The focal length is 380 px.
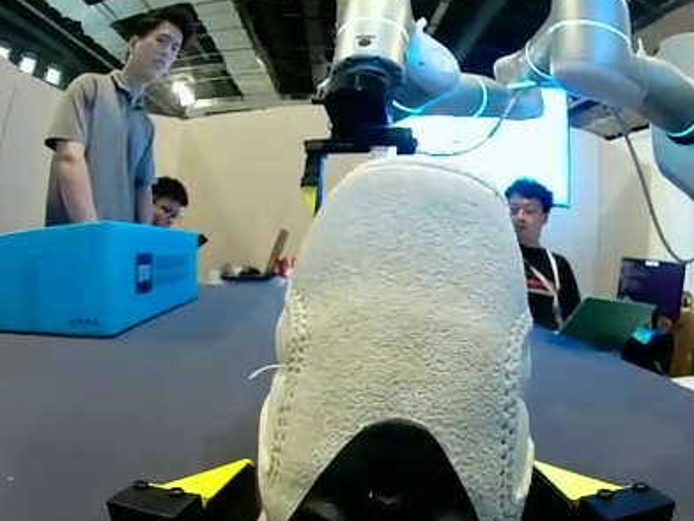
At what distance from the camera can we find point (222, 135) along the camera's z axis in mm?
2485

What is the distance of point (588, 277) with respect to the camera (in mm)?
2216

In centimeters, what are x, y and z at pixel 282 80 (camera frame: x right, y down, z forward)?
(-95.3, -254.6, 480.1)

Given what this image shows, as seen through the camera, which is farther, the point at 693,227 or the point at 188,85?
the point at 188,85

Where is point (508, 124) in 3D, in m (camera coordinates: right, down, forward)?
(0.815, -0.745, 1.755)

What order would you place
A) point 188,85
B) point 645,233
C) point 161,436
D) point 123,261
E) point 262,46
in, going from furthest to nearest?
1. point 188,85
2. point 262,46
3. point 645,233
4. point 123,261
5. point 161,436

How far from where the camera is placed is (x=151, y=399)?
23.3 cm

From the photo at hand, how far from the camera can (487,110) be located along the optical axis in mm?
713

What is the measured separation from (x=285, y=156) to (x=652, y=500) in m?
2.57

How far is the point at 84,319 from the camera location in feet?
1.27

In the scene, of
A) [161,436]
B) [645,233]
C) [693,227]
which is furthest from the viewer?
[645,233]

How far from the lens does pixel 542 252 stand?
4.691ft

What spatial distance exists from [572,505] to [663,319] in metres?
2.73

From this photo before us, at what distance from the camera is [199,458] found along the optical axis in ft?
0.54

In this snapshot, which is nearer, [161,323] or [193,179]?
[161,323]

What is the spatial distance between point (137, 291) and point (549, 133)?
188.1cm

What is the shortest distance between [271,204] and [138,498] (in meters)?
2.48

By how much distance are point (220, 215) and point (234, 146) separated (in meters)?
0.49

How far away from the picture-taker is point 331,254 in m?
0.06

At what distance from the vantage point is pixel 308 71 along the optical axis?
4.80 m

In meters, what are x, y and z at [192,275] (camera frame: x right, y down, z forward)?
(-0.315, 0.021, 0.717)

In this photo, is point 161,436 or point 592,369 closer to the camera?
point 161,436

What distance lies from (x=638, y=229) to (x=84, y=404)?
10.391 feet
